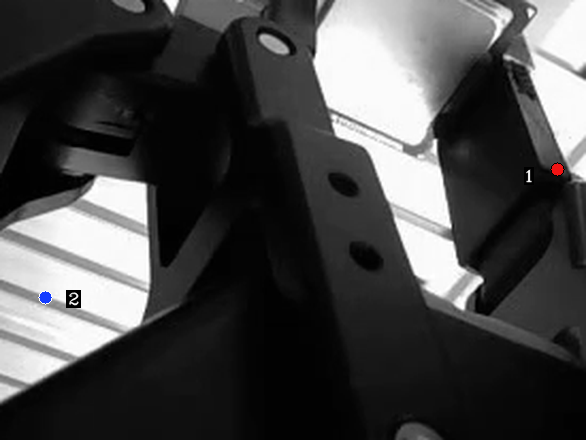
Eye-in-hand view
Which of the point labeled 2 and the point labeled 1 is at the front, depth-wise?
the point labeled 1

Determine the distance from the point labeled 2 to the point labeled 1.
43.5 centimeters

